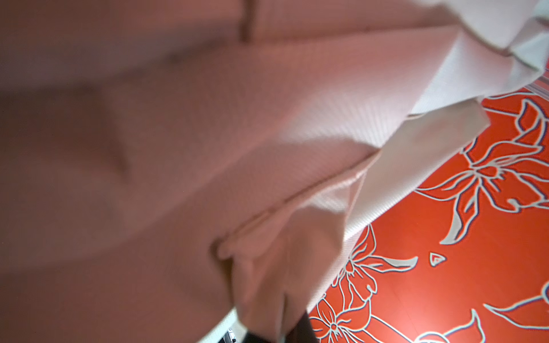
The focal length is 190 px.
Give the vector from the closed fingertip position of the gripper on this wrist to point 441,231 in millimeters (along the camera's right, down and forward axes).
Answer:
(468, 124, 453)

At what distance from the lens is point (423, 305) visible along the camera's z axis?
56.5 cm

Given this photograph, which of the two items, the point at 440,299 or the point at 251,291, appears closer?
the point at 251,291

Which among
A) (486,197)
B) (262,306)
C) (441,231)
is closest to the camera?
(262,306)

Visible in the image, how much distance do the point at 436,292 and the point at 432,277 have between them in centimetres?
3.7

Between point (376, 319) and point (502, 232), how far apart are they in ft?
1.395

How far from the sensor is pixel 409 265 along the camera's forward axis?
1.936 feet

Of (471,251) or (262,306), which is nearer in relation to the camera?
(262,306)

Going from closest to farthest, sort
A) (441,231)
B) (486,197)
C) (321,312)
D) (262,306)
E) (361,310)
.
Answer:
(262,306) → (486,197) → (441,231) → (361,310) → (321,312)

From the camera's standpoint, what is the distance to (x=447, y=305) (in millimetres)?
533

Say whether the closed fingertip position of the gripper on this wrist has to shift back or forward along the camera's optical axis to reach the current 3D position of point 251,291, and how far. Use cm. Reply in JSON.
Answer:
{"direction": "back", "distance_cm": 2.4}

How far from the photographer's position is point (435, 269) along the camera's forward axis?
553 mm

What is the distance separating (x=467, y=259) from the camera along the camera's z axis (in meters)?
0.516

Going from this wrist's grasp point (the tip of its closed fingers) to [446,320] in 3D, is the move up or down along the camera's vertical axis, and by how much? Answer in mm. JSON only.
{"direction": "down", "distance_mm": 352}

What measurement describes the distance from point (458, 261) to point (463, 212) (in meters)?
0.125

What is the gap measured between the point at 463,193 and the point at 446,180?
4.6 centimetres

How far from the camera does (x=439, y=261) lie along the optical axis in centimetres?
54.9

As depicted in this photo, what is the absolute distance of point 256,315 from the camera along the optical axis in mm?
65

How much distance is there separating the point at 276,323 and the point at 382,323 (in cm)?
78.4

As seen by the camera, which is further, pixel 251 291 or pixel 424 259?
pixel 424 259

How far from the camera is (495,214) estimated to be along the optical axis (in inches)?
19.24

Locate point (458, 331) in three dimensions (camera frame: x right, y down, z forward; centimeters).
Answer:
(48.9, 42.1, 51.9)

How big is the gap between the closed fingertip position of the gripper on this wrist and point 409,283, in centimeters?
69.7

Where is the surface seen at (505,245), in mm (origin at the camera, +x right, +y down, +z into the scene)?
(567, 186, 476)

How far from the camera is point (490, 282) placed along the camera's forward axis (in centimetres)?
48.9

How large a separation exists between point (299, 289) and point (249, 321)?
0.020 metres

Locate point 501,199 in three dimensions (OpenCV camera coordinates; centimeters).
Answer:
(56.4, 7.9, 48.4)
